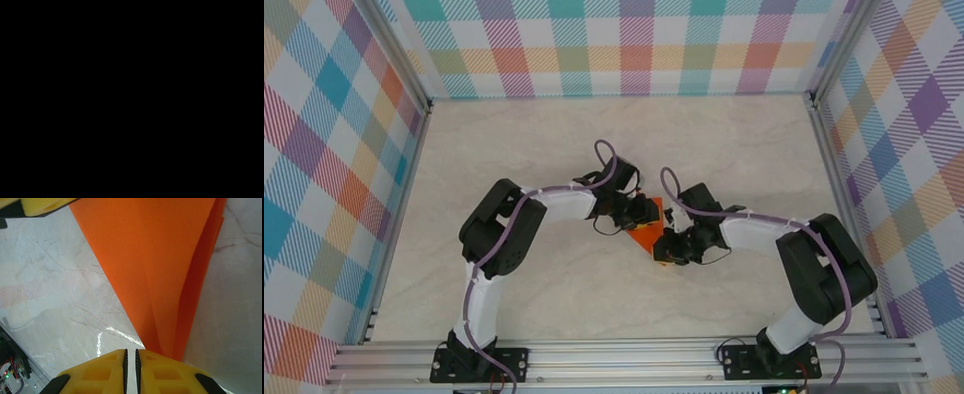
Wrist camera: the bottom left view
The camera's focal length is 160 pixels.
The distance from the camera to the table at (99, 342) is 137 mm.
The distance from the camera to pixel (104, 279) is 107 mm.
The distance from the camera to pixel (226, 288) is 64 mm.
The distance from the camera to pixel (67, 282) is 137 mm.
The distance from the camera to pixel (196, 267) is 67 mm.
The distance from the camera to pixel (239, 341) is 67 mm.
